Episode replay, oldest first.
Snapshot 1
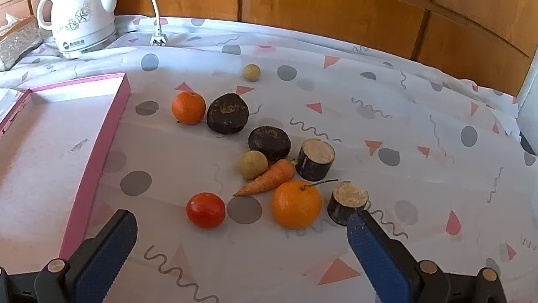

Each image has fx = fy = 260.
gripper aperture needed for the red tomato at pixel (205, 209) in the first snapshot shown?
31 millimetres
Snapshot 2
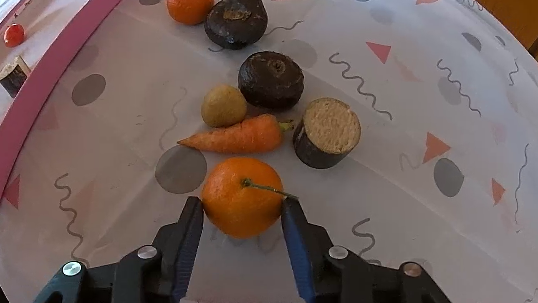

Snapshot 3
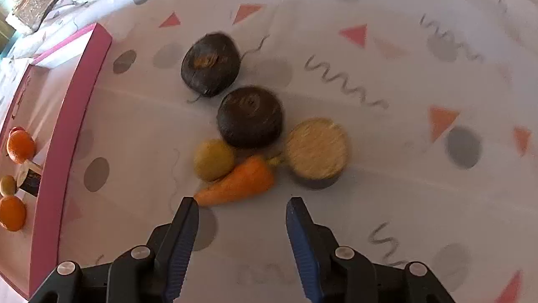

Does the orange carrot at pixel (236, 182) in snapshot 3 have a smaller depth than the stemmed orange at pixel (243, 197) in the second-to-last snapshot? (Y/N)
N
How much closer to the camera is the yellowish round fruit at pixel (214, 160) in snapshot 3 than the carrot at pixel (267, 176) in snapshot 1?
79 millimetres
